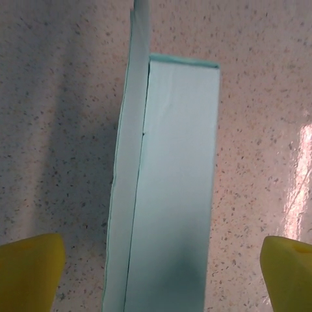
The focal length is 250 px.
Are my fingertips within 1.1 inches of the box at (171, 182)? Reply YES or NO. NO
